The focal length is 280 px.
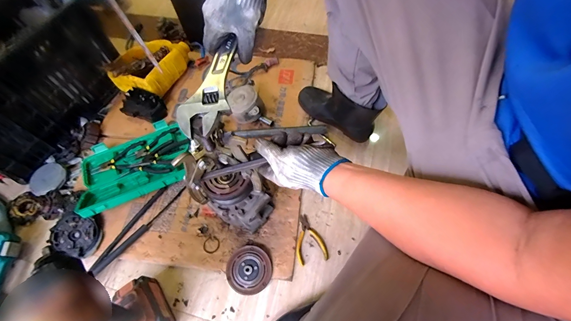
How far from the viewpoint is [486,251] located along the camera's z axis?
22.3 centimetres

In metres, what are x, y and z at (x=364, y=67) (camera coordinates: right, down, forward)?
(0.166, -0.195, 0.583)

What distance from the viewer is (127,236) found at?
681 millimetres

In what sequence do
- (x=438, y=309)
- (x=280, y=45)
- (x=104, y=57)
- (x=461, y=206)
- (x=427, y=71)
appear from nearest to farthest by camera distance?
(x=438, y=309) → (x=461, y=206) → (x=427, y=71) → (x=104, y=57) → (x=280, y=45)

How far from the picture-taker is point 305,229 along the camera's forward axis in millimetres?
685

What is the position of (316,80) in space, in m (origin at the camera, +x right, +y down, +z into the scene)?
(0.102, -0.267, 0.929)

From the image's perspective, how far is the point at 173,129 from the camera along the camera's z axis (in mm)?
821

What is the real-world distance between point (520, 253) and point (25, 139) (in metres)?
1.018

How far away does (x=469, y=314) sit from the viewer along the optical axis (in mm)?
215

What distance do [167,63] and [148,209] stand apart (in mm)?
449

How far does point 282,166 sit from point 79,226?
1.979ft

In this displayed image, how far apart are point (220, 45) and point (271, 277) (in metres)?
0.496

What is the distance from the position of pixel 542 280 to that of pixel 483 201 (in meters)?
0.072

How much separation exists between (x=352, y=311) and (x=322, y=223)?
0.480m

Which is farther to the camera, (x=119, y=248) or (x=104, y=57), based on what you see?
(x=104, y=57)

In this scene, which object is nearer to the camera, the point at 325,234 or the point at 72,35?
the point at 325,234

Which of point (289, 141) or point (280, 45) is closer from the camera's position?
point (289, 141)

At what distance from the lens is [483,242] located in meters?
0.228

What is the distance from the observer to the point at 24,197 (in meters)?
0.751

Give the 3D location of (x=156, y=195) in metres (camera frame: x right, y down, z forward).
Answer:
(-0.337, 0.093, 0.733)

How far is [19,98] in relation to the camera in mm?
707

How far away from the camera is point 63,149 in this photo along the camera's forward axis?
780 millimetres

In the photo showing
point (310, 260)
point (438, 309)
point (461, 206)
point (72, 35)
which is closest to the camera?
point (438, 309)
